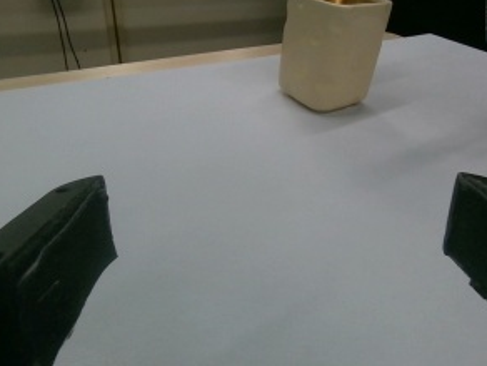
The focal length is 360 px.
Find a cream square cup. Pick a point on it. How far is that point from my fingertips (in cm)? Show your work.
Where the fingertips would meet: at (273, 189), depth ≈ 11.4 cm
Cream square cup: at (334, 32), depth ≈ 32.6 cm
Ahead = object depth - fingertip depth = 32.6 - 11.4 = 21.2 cm
Right of the fingertips ≈ 7.3 cm
Down from the fingertips ≈ -12.8 cm
Straight-line distance = √(ahead² + right² + down²) = √(21.2² + 7.3² + (-12.8)²) = 25.8 cm
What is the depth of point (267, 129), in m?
0.346
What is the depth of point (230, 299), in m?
0.195
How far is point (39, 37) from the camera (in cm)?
126.6
